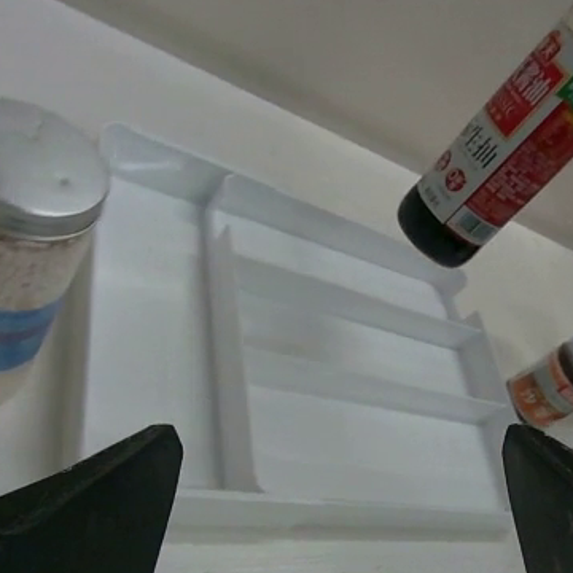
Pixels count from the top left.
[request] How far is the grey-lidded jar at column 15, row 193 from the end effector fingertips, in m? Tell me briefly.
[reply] About 0.157 m.
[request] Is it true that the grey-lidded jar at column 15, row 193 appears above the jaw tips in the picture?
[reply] Yes.
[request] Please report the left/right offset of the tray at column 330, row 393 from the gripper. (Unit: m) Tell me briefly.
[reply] 0.016 m to the left, more or less.
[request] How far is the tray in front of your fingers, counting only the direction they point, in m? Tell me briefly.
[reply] About 0.197 m along the axis.
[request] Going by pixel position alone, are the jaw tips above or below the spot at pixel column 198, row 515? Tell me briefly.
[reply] In the photo, the jaw tips are above the spot at pixel column 198, row 515.
